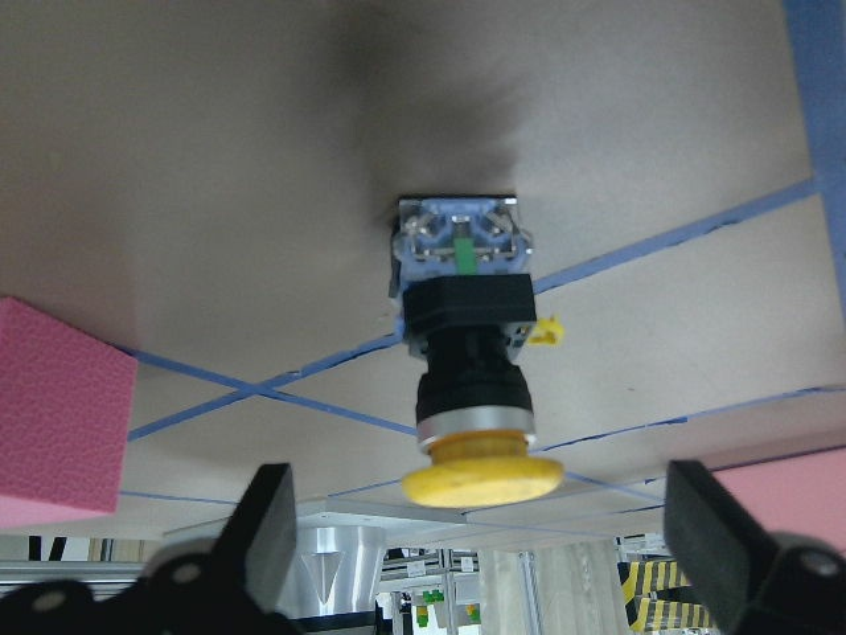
Question: TCP to the pink cube at (66, 384), side/vertical/depth components? Roughly is fine.
Answer: Left: 5 in / up: 0 in / forward: 2 in.

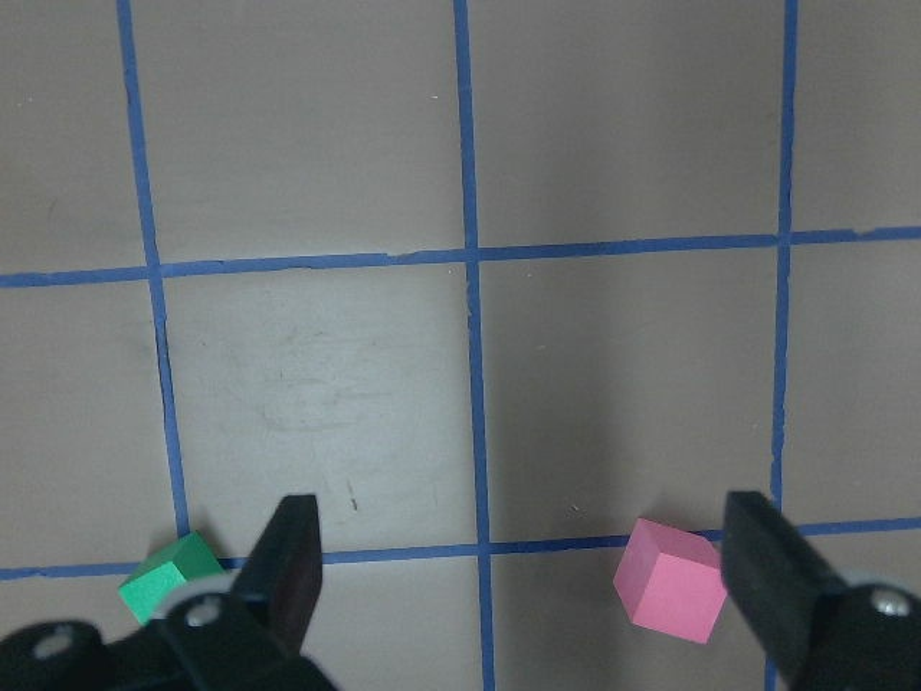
Question: TCP to the pink cube at (667, 579), side/vertical/depth components? Roughly is fine.
Answer: Right: 5 in / down: 8 in / forward: 12 in.

